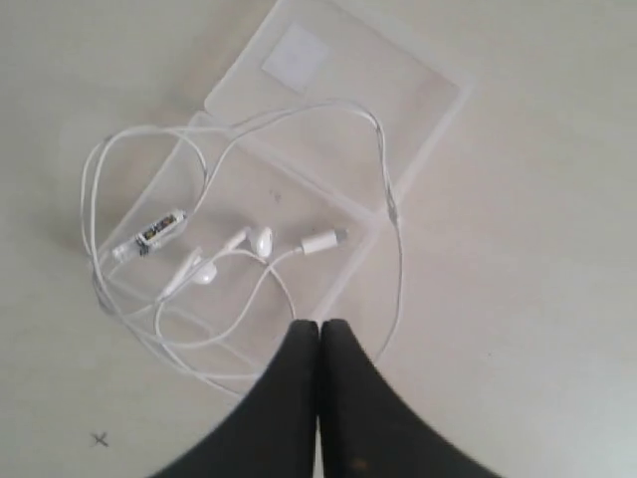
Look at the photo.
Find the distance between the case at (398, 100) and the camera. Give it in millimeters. Approximately 275 millimeters
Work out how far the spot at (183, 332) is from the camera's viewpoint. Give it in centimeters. Approximately 25.7 centimeters
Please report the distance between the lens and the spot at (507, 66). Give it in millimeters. Approximately 284 millimeters
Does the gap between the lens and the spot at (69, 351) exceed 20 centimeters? Yes
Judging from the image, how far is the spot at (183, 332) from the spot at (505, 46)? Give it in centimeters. Approximately 23.9 centimeters
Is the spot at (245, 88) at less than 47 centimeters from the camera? Yes
